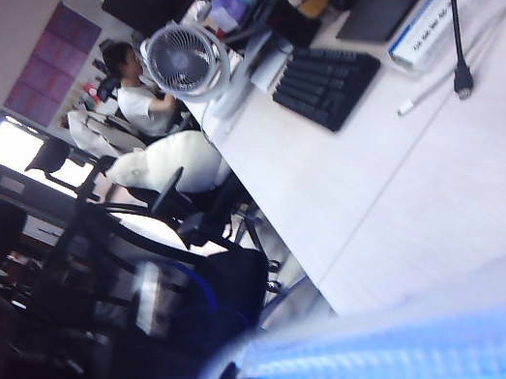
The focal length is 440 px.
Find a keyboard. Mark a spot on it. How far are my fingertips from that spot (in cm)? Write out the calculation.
Where the fingertips would meet: at (245, 368), depth: about 9.6 cm
Keyboard: at (323, 82), depth: about 80.4 cm
Forward = object depth - fingertip depth = 80.4 - 9.6 = 70.8 cm
Right of the fingertips: about 7.6 cm
Down from the fingertips: about -24.6 cm
Straight-line distance = sqrt(forward^2 + right^2 + down^2) = sqrt(70.8^2 + 7.6^2 + (-24.6)^2) = 75.3 cm
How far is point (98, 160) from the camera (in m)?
2.35
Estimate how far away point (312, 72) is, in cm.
87.0
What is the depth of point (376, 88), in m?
0.70
